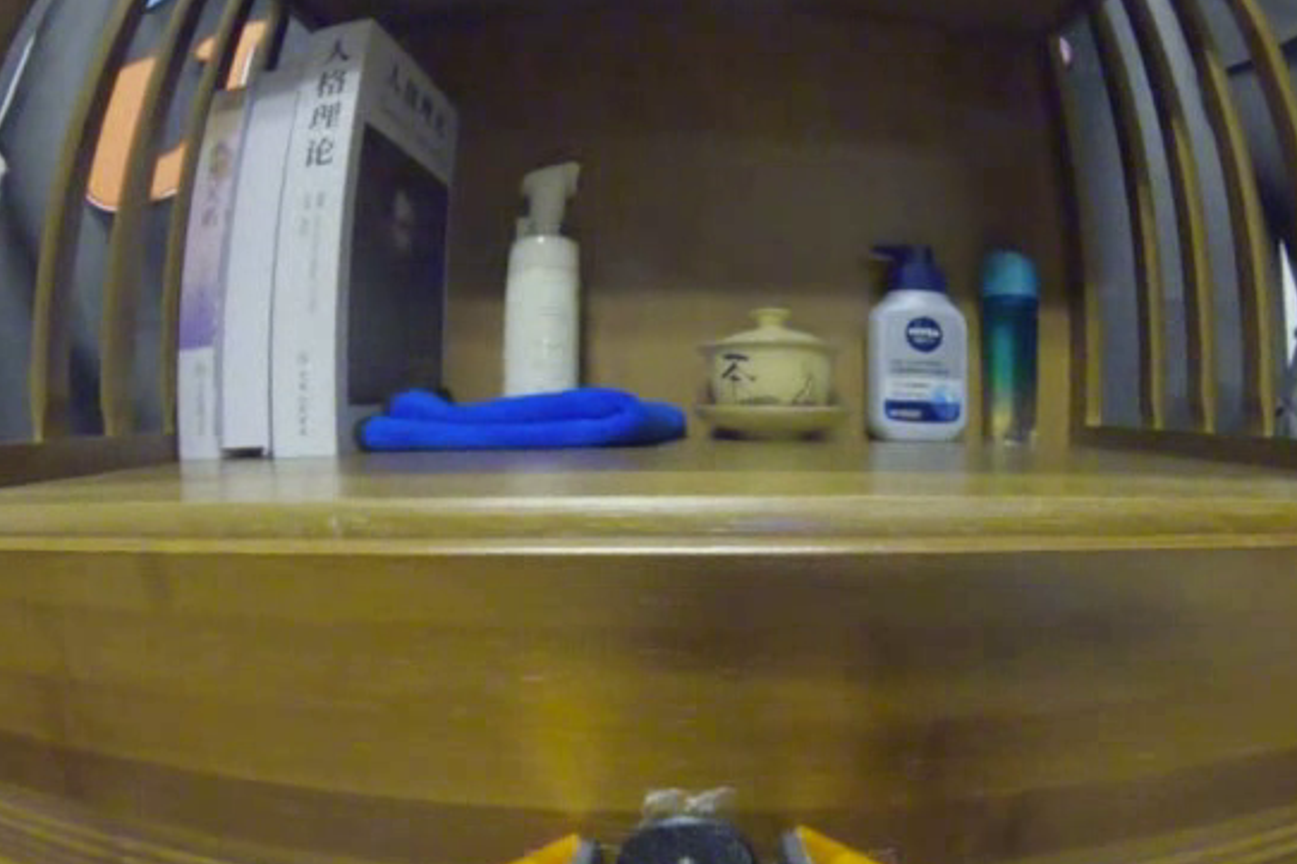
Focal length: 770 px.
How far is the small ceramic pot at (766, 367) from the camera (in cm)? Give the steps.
Physical size ≈ 6.9 cm
Edge pixels: (704, 357), (831, 357)
Apparent size = 831 - 704 = 127 px
Depth = focal length · physical size / apparent size = 770 · 6.9 / 127 = 41.8 cm
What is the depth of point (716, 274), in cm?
46.5
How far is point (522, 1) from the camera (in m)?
0.398
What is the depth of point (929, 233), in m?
0.459
